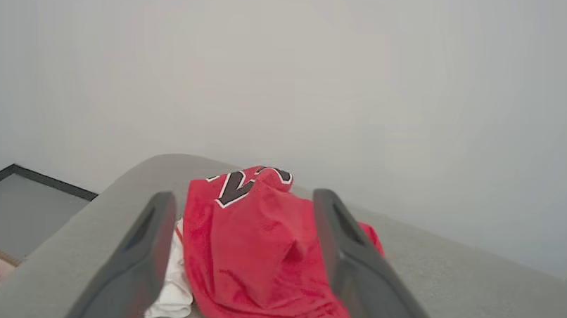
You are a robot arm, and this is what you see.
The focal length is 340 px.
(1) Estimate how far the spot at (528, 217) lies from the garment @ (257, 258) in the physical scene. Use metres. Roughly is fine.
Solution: 0.69
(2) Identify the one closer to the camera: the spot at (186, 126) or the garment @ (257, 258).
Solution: garment @ (257, 258)
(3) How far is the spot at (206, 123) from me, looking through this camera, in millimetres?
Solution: 747
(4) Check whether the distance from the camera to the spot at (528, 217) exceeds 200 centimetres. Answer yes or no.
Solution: no
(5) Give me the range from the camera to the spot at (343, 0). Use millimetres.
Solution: 605
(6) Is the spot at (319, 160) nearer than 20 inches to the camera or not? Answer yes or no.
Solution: no
